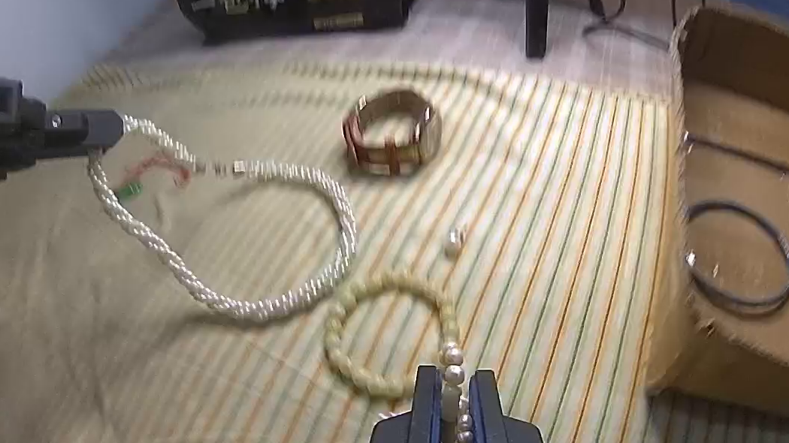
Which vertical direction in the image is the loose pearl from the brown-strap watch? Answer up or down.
down

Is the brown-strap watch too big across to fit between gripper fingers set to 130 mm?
nope

